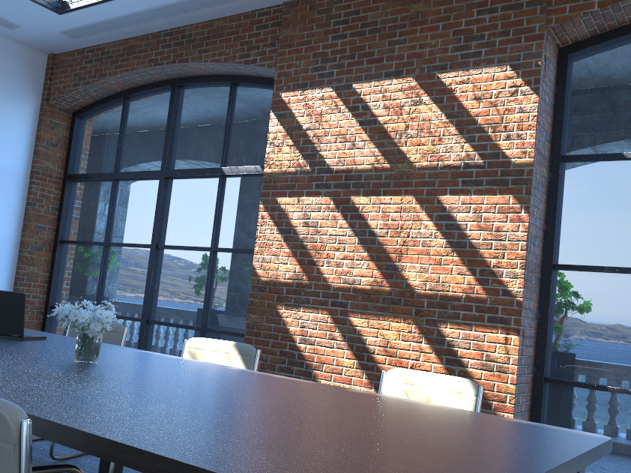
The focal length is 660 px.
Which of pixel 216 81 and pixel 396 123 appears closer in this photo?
pixel 396 123

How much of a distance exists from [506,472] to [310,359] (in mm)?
3812

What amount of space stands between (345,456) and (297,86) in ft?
15.5

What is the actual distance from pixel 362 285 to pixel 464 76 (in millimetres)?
1792

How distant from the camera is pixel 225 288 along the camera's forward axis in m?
6.75

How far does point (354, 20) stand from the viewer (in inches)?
227

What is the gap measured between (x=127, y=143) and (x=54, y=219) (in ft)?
4.65

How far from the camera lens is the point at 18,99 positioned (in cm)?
800

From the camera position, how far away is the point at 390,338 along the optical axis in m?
5.11

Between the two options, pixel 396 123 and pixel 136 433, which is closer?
pixel 136 433

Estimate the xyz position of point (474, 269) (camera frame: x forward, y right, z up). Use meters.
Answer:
(4.82, 1.15, -0.24)

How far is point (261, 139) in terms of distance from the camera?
678cm

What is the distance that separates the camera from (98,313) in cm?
305

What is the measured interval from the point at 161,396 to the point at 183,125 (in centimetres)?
551

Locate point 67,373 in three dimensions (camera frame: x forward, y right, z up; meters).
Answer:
(2.66, -1.01, -0.56)

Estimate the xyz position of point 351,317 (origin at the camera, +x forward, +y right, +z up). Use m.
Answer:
(5.32, 0.29, -0.65)

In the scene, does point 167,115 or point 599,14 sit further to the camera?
point 167,115

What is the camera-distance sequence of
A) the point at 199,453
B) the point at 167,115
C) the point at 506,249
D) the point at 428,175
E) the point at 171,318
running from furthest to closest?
1. the point at 167,115
2. the point at 171,318
3. the point at 428,175
4. the point at 506,249
5. the point at 199,453

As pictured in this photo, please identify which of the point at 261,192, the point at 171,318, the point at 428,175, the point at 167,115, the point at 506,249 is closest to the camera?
the point at 506,249

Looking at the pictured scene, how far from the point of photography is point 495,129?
193 inches

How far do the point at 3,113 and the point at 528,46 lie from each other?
604cm

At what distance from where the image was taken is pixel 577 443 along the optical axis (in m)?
2.35

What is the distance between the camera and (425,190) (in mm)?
5138
